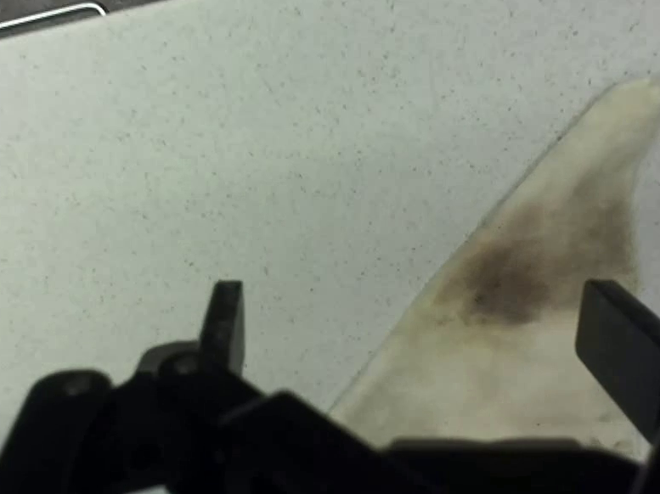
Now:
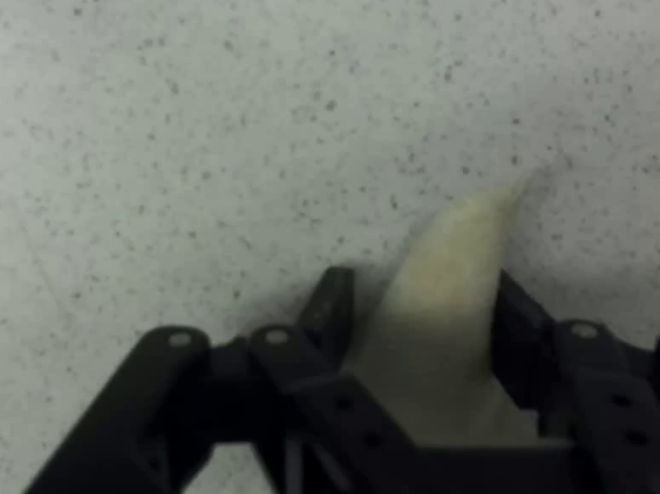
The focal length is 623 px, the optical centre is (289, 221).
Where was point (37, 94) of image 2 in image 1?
[453, 5]
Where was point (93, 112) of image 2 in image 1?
[474, 17]
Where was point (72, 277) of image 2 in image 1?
[443, 88]
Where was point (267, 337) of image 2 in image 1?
on the gripper
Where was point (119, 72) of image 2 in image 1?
[490, 1]
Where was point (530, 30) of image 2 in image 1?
out of view
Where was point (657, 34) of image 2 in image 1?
out of view
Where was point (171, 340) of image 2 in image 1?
on the gripper
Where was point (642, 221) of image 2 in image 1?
out of view
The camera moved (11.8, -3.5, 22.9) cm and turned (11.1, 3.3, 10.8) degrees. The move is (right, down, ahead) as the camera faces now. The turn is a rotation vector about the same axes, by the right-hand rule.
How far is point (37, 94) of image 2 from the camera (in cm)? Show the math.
In image 1: (453, 5)
Lens distortion: small
Corrected for the turn = (453, 5) rotated by (-11.1, -3.3, -10.8) degrees = (379, 113)
Shift in x = 379 - 37 = 342 px
Pixels from centre = 379 - 289 = 90 px
Depth = (focal length * move right - pixels from centre * move ahead) / shift = (623 * 11.8 - 90 * 22.9) / 342 = (7351.4 - 2061) / 342 = 5290.4 / 342 = 15.5 cm
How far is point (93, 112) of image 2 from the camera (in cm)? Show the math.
In image 1: (474, 17)
Lens distortion: small
Corrected for the turn = (474, 17) rotated by (-11.1, -3.3, -10.8) degrees = (400, 120)
Shift in x = 400 - 93 = 307 px
Pixels from centre = 400 - 289 = 111 px
Depth = (focal length * move right - pixels from centre * move ahead) / shift = (623 * 11.8 - 111 * 22.9) / 307 = (7351.4 - 2541.9) / 307 = 4809.5 / 307 = 15.7 cm
